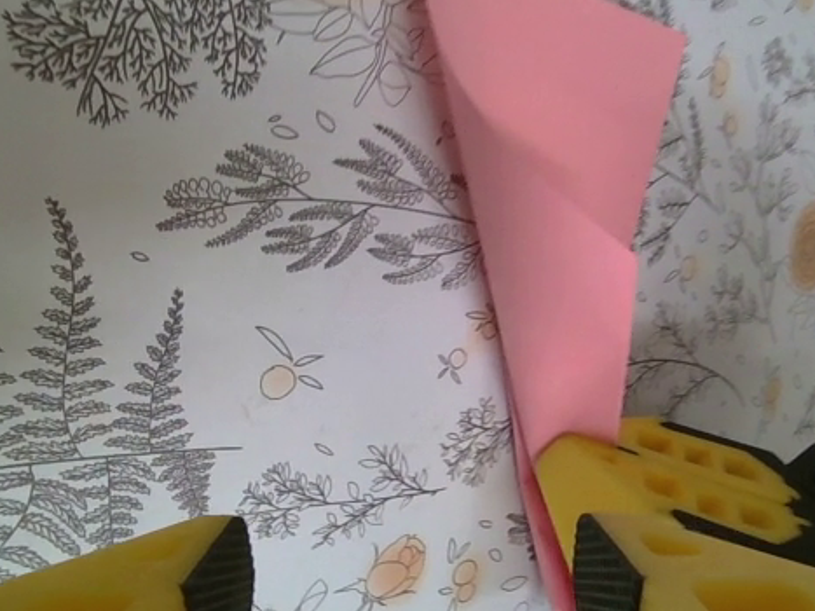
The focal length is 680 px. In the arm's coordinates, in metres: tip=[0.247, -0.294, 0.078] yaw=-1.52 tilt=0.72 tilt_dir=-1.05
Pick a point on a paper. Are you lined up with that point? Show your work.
Paper: at (552, 189)
Where the gripper would land if it went straight down: (224, 422)
Error right in the picture: about 0.084 m
Error up in the picture: about 0.048 m
Picture right, in the arm's axes = (cos(yaw), sin(yaw)) = (cos(-1.52), sin(-1.52)) = (0.051, -0.999)
Picture up, in the arm's axes = (-sin(yaw), cos(yaw)) = (0.999, 0.051)
Move = error right * picture right + error up * picture up = 0.084 * (0.051, -0.999) + 0.048 * (0.999, 0.051) = (0.052, -0.081) m
Target = tip + move = (0.247, -0.294) + (0.052, -0.081) = (0.299, -0.375) m
Length of the move = sqrt(0.052^2 + (-0.081)^2) = 0.096 m
Lined up (within 0.02 m)? 0.096 >= 0.02, so no
